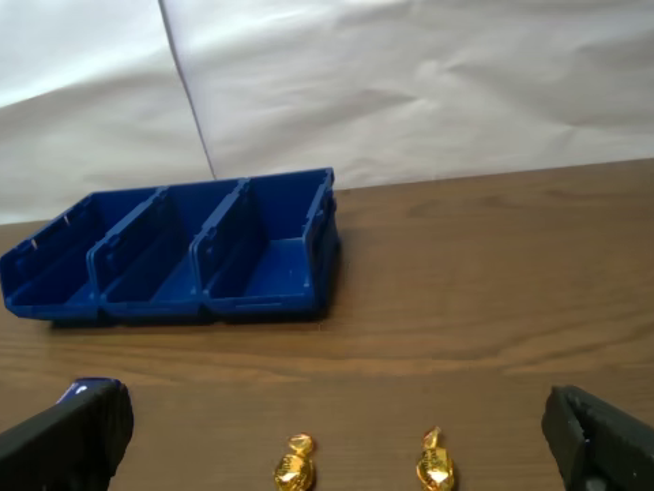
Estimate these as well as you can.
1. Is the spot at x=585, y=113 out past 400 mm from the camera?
Yep
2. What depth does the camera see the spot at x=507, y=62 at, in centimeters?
Its depth is about 51 cm.
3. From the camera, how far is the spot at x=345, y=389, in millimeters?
Roughly 317 mm.
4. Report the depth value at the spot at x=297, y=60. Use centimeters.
Estimated at 53 cm.
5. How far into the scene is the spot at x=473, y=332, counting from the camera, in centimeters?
Estimated at 34 cm.
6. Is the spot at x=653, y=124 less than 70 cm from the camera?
Yep
